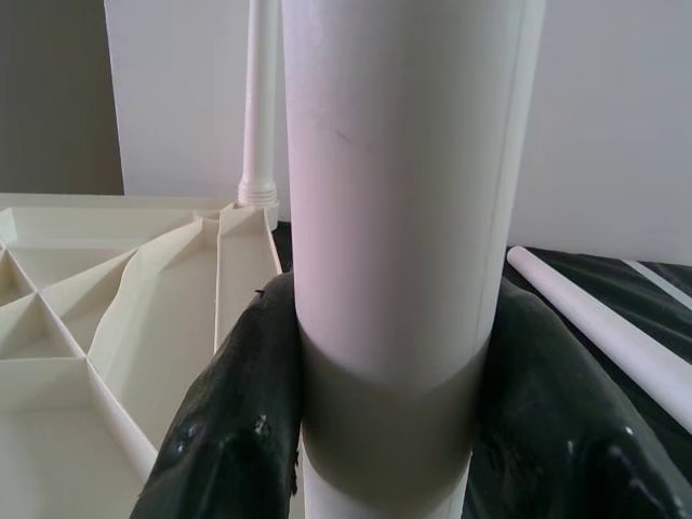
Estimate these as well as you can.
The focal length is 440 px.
the spot at pixel (493, 276) depth = 6 cm
the spot at pixel (334, 240) depth = 6 cm
the spot at pixel (320, 324) depth = 7 cm
the spot at pixel (394, 225) depth = 6 cm
the spot at pixel (333, 292) depth = 6 cm
the spot at pixel (639, 319) depth = 42 cm
the spot at pixel (418, 403) camera depth = 7 cm
